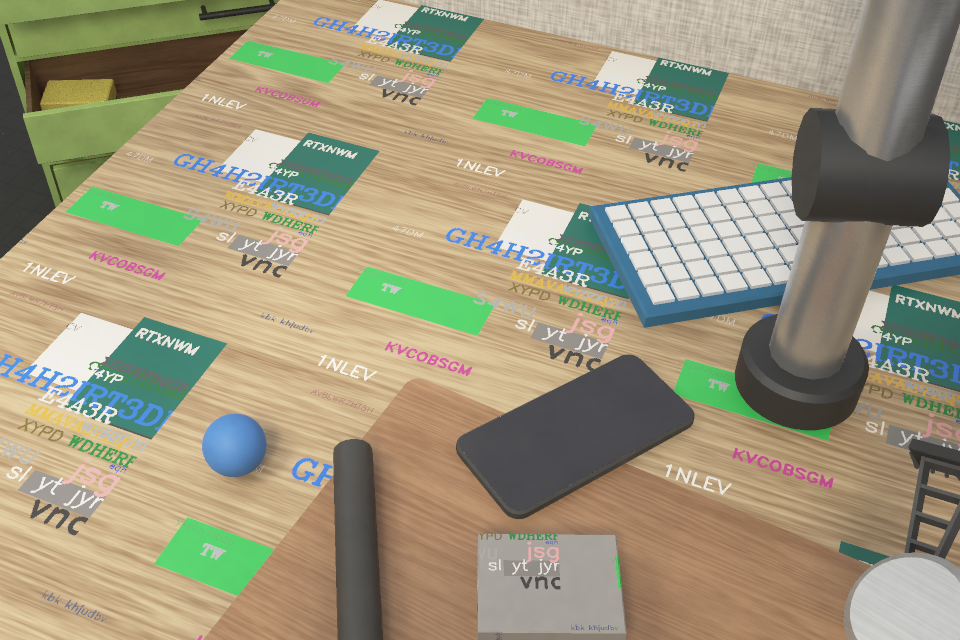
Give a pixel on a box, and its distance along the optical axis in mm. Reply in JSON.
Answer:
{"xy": [549, 587], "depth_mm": 615}

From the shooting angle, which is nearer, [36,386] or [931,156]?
[931,156]

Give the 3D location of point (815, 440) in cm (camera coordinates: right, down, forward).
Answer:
(22.2, 8.0, 73.0)

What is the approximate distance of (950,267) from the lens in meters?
0.838

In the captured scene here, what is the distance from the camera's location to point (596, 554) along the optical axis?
63.1cm

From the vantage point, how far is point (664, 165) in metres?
0.942

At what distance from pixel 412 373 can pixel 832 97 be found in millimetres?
513

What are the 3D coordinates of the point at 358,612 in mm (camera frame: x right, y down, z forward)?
(-67, 160, 605)

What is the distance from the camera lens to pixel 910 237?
2.801 feet

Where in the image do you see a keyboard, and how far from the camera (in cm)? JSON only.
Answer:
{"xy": [742, 249], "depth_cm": 84.0}

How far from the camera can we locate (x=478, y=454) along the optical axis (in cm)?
70.6

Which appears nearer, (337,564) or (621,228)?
(337,564)

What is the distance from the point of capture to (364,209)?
89.3 centimetres

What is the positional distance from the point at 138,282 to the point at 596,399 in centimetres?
35.4

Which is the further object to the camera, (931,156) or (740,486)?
(740,486)

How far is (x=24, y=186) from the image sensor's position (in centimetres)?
204.5

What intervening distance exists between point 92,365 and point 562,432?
329 mm

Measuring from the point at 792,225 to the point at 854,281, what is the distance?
0.207 m

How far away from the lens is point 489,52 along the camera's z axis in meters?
1.066
